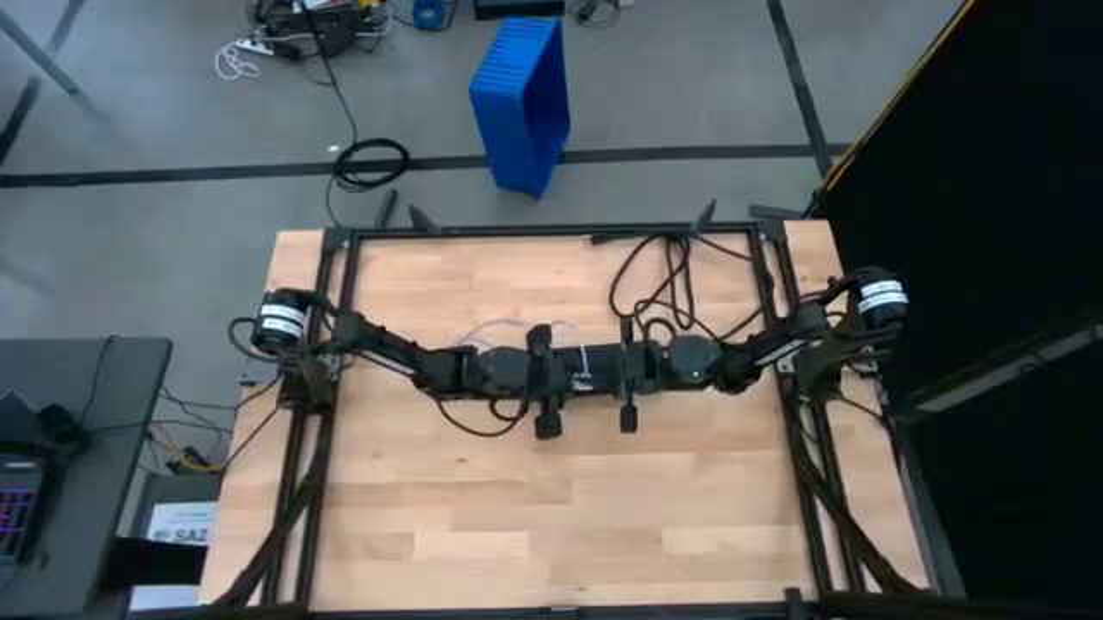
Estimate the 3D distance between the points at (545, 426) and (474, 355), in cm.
16.0
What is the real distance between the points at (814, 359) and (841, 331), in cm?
21.1
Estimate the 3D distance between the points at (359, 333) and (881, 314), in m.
0.660
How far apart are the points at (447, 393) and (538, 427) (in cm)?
16.8
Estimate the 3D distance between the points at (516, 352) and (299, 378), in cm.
34.8
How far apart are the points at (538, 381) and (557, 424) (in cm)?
7.9
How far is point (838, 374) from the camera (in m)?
0.886
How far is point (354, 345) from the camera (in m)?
0.706
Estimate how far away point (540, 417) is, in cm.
89.3
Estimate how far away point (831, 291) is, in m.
0.722
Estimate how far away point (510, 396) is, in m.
0.878
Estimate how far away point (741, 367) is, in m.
0.835
